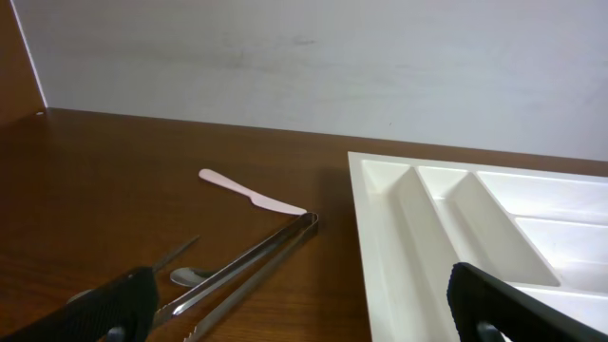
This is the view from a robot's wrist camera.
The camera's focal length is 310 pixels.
Q1. Estimate the vertical offset, in the end effector's frame, from the end-effector axis to the metal utensil handle at (212, 318). (in millimetres) Roughly is fine. Leave out the unit. Use signs: + is up.
A1. -150

Q2. The metal utensil handle at (212, 318): how far in front of the fingers, along the direction the hand points (millimetres)? Roughly is fine. Leave out the unit.
A2. 104

Q3. Horizontal alignment with the metal utensil handle at (212, 318) requires moving which way, left or right?
A3. left

